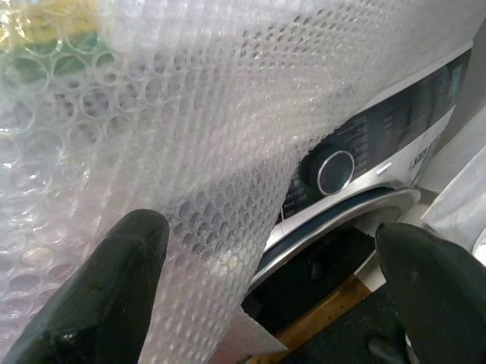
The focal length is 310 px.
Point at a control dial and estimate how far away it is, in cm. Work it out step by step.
Position in the image: (328, 168)
Endpoints: (315, 189), (340, 149)
Size in the image = sqrt((340 - 315)^2 + (189 - 149)^2) = 47 px
Physical size: about 4.7 cm
Depth = focal length * physical size / size in the image = 310 * 4.7 / 47 = 31.0 cm
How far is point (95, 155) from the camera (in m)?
0.103
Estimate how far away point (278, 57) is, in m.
0.174
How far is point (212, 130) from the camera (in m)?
0.153
